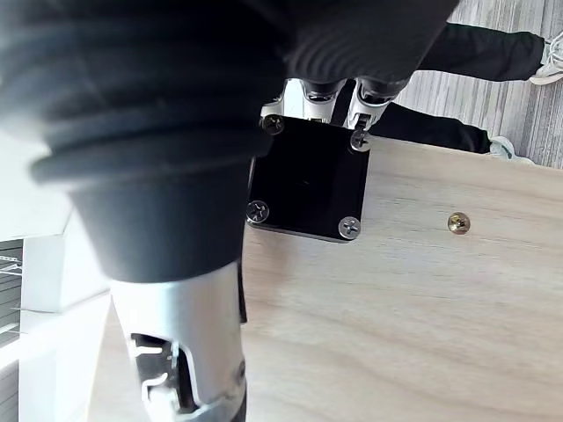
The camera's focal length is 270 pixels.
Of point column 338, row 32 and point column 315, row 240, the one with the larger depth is point column 315, row 240.
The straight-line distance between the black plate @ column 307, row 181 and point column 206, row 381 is eight centimetres.
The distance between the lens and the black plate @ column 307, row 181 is eleven centimetres.
